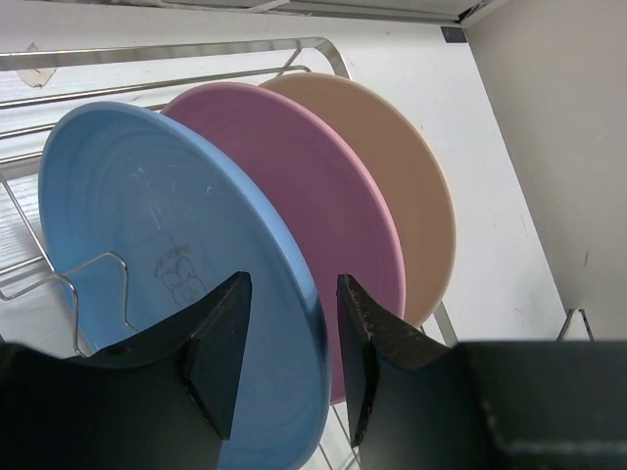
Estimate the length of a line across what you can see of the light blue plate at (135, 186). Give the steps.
True size ~ 18.1 cm
Edges: (64, 116), (322, 428)
Apparent size = sqrt((322 - 64)**2 + (428 - 116)**2) = 405 px
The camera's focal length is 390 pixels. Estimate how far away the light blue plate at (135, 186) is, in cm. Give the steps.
Depth = focal length * true size / apparent size = 390 * 18.1 / 405 = 17.4 cm
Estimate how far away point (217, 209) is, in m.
0.171
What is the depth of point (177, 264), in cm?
19.9
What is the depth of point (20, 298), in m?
0.244
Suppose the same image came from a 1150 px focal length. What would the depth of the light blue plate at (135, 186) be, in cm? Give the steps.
Depth = focal length * true size / apparent size = 1150 * 18.1 / 405 = 51.4 cm
